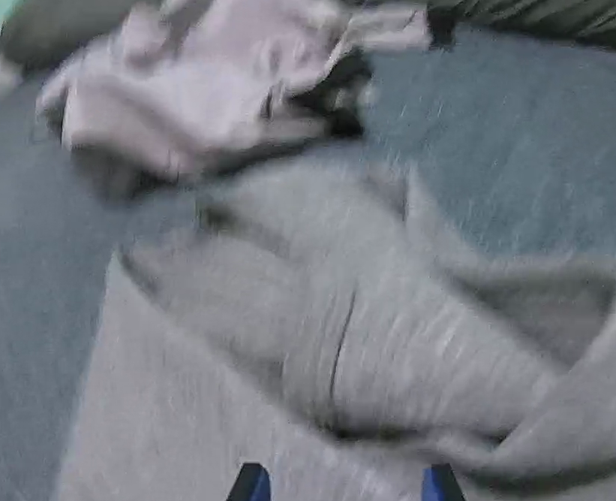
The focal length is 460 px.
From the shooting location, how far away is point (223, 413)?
16.5 cm

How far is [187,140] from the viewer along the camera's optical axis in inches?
14.80

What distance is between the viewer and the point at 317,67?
0.555 m

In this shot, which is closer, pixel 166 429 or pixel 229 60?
pixel 166 429

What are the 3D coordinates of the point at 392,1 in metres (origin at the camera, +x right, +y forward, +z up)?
(0.120, 0.644, 0.402)

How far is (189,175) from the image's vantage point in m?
0.396

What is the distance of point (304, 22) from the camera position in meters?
0.562

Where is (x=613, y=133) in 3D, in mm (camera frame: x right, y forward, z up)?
(309, 396, 142)

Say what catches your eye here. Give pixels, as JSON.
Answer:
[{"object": "grey knit garment", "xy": [347, 324]}]

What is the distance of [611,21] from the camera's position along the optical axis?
52.2 centimetres

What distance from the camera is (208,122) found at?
378 mm

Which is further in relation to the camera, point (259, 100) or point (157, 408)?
point (259, 100)

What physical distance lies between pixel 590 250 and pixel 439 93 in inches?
10.75

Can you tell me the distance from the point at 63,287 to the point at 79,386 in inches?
4.25

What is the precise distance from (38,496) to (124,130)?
29.3 cm

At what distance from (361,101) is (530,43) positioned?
332mm

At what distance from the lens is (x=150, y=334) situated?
0.670ft

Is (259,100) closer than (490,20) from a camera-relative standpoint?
Yes
